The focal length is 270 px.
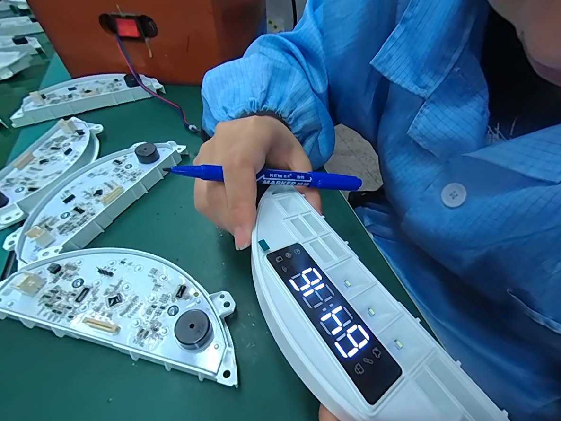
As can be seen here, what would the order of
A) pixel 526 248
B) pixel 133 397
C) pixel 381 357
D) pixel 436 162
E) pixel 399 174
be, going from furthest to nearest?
pixel 399 174
pixel 436 162
pixel 526 248
pixel 133 397
pixel 381 357

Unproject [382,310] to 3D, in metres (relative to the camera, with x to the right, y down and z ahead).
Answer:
(0.054, 0.053, 0.139)

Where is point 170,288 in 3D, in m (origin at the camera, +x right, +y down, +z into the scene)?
(-0.079, 0.056, 0.190)

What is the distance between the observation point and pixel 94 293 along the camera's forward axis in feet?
0.602

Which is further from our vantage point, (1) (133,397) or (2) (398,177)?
(2) (398,177)

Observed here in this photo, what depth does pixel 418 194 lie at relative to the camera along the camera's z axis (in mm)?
243

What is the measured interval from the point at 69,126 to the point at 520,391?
22.75 inches

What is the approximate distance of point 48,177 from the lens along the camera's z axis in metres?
0.261

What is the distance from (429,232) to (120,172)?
0.995 feet

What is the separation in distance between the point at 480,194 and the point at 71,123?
16.67 inches

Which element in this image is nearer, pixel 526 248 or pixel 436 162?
pixel 526 248

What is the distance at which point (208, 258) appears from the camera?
0.225 m

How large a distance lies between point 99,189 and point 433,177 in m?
0.309

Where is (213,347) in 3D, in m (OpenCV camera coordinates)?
(-0.042, 0.087, 0.168)

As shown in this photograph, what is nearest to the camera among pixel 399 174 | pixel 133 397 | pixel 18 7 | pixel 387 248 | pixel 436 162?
pixel 133 397

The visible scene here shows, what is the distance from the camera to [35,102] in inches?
13.59

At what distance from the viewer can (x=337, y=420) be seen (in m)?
0.105

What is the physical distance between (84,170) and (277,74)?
0.214 m

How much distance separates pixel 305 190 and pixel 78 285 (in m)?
0.174

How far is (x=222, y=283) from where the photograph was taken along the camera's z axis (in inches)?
8.33

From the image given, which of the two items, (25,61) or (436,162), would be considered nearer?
(436,162)

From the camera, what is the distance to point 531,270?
0.634 feet

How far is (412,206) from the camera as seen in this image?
248mm
